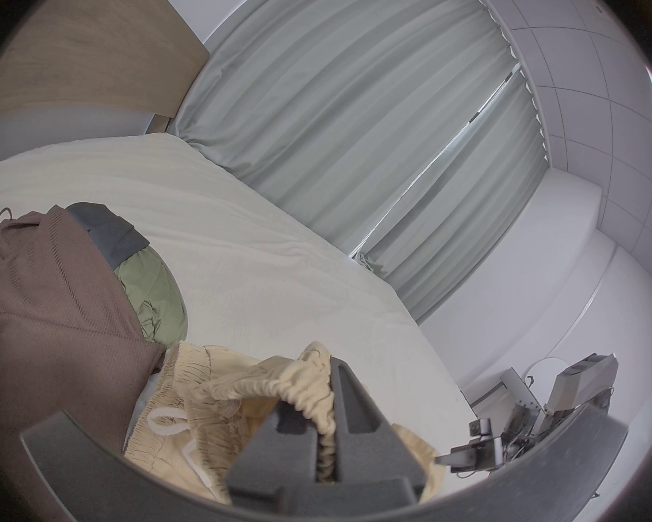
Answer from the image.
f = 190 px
From the lens, point x=272, y=279 is about 47.2 centimetres away.
From point x=219, y=112 to point x=390, y=97 it is 96.5 centimetres.
Point x=397, y=141 is at a depth of 102.7 centimetres.
The camera's distance to point x=390, y=97 comes out to 86.9 centimetres.
As the crow flies, point x=272, y=279 to point x=397, y=141 is 113.0 centimetres.
The real-world distance between point x=305, y=198 and point x=419, y=106 is approximately 95.9 centimetres.
The z-distance from the camera to point x=305, y=198 is 113.4 centimetres.
